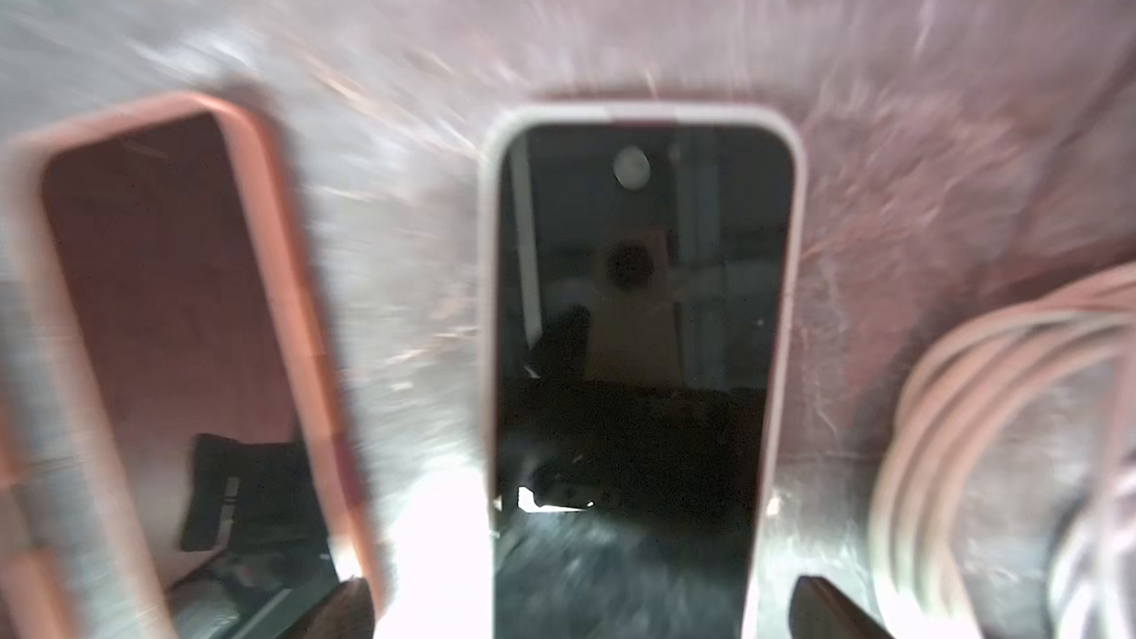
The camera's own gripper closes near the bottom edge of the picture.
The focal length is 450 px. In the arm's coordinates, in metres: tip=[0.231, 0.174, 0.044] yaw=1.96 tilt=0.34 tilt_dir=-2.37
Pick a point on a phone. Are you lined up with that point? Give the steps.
Phone: pixel (646, 200)
Spot straight below the gripper: (592, 527)
Offset right in the image ≈ 0.013 m
Offset up in the image ≈ 0.083 m
Image right, in the arm's axes = (cos(yaw), sin(yaw)) = (cos(1.96), sin(1.96)) = (-0.379, 0.925)
Image up, in the arm's axes = (-sin(yaw), cos(yaw)) = (-0.925, -0.379)
Move = offset right × image right + offset up × image up = 0.013 × (-0.379, 0.925) + 0.083 × (-0.925, -0.379) = (-0.082, -0.019) m
Target = tip + move = (0.231, 0.174) + (-0.082, -0.019) = (0.149, 0.155) m
Length of the move = √((-0.082)² + (-0.019)²) = 0.084 m
Lined up (within 0.02 m)? 0.084 ≥ 0.02, so no
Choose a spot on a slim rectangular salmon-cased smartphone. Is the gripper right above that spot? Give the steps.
Slim rectangular salmon-cased smartphone: pixel (168, 272)
Spot straight below the gripper: (592, 527)
Offset right in the image ≈ -0.124 m
Offset up in the image ≈ 0.066 m
Image right, in the arm's axes = (cos(yaw), sin(yaw)) = (cos(1.96), sin(1.96)) = (-0.379, 0.925)
Image up, in the arm's axes = (-sin(yaw), cos(yaw)) = (-0.925, -0.379)
Move = offset right × image right + offset up × image up = -0.124 × (-0.379, 0.925) + 0.066 × (-0.925, -0.379) = (-0.014, -0.140) m
Target = tip + move = (0.231, 0.174) + (-0.014, -0.140) = (0.217, 0.034) m
Length of the move = √((-0.014)² + (-0.140)²) = 0.141 m
Lined up (within 0.02 m)? 0.141 ≥ 0.02, so no
